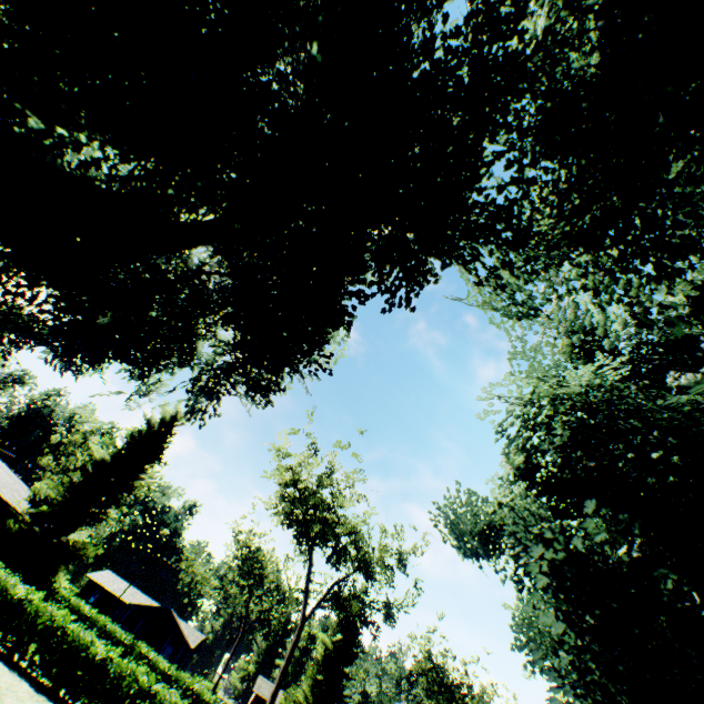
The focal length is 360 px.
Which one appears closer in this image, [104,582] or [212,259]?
[212,259]

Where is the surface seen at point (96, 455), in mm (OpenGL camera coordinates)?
(-24950, -10145, -34579)

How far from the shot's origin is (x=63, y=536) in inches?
1313

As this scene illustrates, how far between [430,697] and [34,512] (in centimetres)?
5396

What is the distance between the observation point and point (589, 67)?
31.9ft

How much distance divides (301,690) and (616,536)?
109ft

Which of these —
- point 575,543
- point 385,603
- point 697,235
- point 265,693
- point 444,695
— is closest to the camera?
point 575,543

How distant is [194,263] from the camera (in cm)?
1819

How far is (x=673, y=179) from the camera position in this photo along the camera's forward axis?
10288mm

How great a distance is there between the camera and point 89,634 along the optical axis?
15433 mm

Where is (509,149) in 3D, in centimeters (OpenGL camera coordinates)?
(386, 497, -875)

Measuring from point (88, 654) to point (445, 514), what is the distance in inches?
692

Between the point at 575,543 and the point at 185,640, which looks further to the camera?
the point at 185,640

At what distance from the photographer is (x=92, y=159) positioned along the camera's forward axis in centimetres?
1007

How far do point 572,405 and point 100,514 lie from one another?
1565 inches

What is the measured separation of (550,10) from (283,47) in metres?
9.38

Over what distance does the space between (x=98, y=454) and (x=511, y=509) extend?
124 ft

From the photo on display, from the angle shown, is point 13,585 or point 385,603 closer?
point 13,585

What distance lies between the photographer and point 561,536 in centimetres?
1273

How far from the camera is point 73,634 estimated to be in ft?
48.6

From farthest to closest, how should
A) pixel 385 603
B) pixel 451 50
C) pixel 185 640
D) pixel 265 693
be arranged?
pixel 265 693, pixel 185 640, pixel 385 603, pixel 451 50

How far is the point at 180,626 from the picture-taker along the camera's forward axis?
53.2m

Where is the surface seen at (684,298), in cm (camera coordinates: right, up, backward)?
(1395, 225, -1492)
